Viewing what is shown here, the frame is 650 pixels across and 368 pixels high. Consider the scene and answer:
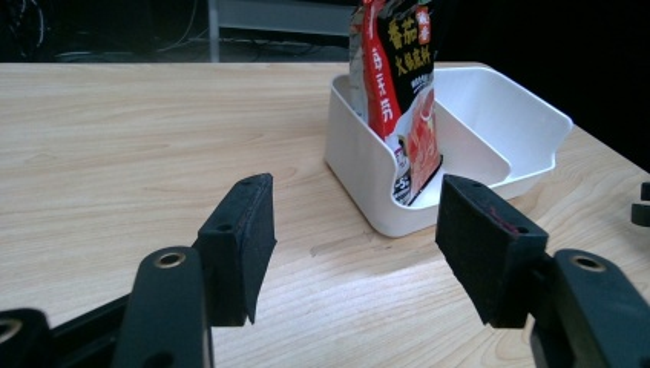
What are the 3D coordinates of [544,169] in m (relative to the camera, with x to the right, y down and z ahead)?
(0.225, -0.015, 0.338)

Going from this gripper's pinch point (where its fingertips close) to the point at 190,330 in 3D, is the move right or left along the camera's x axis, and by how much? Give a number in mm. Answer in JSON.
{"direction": "left", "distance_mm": 30}

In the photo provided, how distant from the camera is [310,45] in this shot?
7.238 ft

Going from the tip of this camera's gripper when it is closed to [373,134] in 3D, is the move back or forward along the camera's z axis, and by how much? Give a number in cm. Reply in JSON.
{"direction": "forward", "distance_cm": 13.7}

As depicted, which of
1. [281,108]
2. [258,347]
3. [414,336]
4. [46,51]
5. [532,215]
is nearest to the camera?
[258,347]

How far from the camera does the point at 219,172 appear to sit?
1.052 feet

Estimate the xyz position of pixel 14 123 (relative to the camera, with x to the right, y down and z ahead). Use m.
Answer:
(-0.293, -0.058, 0.312)

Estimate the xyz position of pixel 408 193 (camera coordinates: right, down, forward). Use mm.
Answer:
(76, 9, 305)

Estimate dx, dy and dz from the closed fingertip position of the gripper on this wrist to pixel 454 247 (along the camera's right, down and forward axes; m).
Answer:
(0.027, 0.010, -0.020)

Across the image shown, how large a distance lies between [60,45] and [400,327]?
6.410 ft

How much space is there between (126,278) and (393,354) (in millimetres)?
193

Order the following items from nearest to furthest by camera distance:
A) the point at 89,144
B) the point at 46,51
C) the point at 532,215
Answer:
1. the point at 89,144
2. the point at 532,215
3. the point at 46,51

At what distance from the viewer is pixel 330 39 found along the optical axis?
216.8cm

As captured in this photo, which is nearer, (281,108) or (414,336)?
(414,336)

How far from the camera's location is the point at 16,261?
0.224 meters

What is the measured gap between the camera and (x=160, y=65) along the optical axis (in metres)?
0.438

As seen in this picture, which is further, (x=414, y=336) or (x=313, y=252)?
(x=313, y=252)

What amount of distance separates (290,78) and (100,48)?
1.565 metres

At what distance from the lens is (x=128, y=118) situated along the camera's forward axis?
349 mm

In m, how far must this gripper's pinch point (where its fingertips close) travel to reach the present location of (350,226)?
0.194

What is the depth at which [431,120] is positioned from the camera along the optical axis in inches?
13.56

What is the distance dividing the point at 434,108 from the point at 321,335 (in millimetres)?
258

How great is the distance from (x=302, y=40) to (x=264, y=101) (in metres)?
1.915

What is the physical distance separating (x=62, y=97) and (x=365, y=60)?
0.331 metres

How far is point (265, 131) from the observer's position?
0.381 metres

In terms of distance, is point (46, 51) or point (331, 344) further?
point (46, 51)

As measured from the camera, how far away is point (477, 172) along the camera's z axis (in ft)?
1.130
